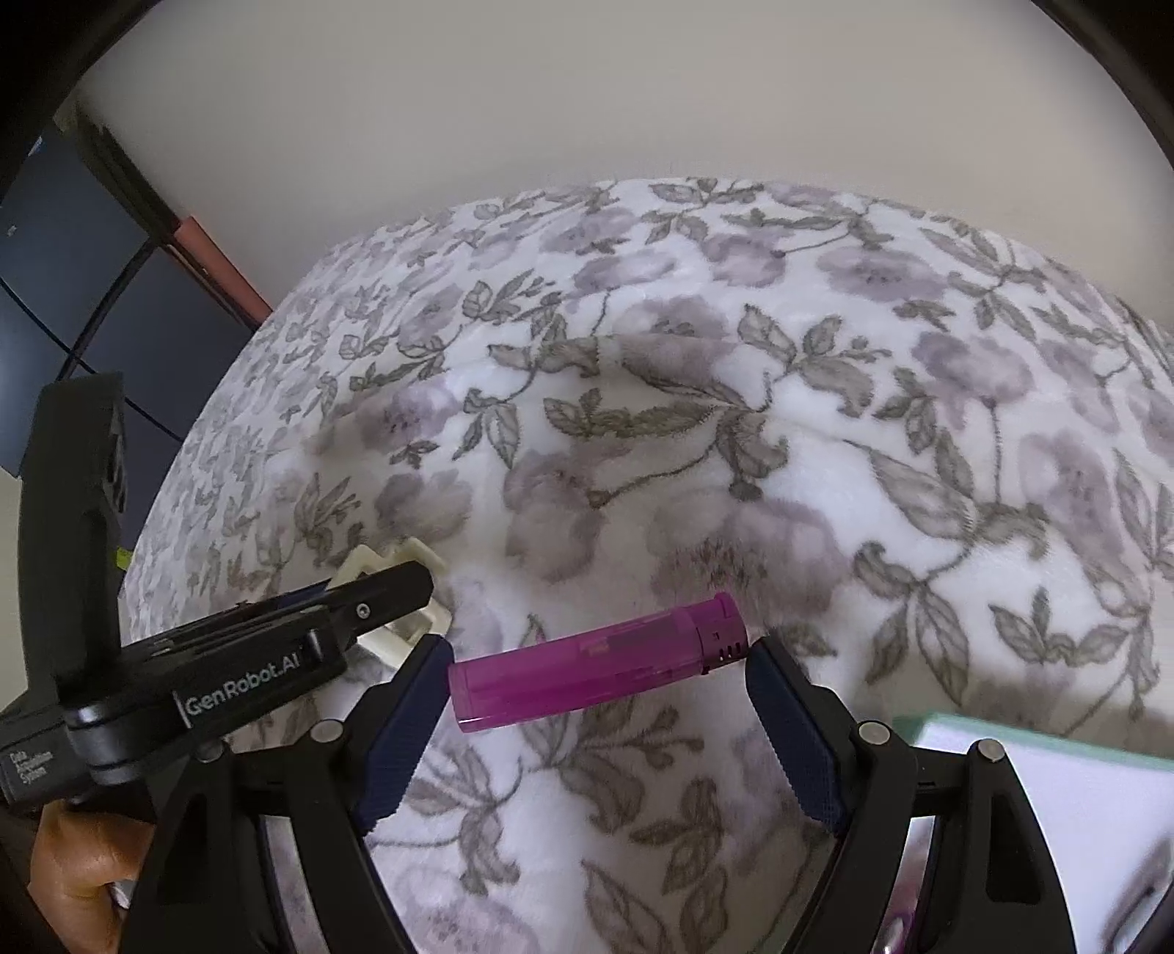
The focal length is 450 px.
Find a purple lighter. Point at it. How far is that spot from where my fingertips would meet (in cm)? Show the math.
Where the fingertips would meet: pixel (599, 641), depth ~ 12.9 cm
Purple lighter: pixel (642, 654), depth ~ 11.2 cm
Forward = object depth - fingertip depth = 11.2 - 12.9 = -1.7 cm
Right of the fingertips ~ 1.1 cm
Down from the fingertips ~ -0.1 cm
Straight-line distance = sqrt(forward**2 + right**2 + down**2) = sqrt((-1.7)**2 + 1.1**2 + (-0.1)**2) = 2.0 cm
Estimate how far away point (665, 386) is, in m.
0.197
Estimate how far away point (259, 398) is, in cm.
39.8
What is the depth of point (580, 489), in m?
0.193
